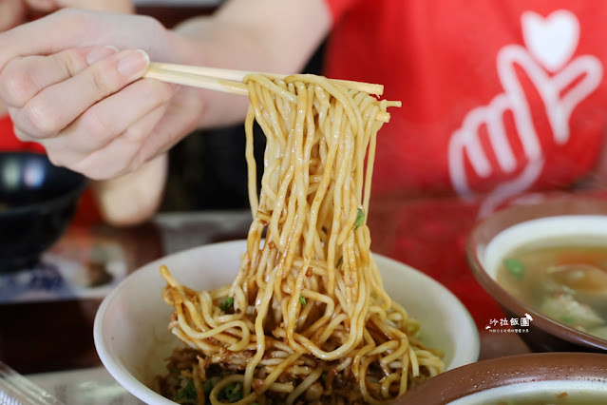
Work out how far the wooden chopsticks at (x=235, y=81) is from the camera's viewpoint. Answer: around 41.8 cm
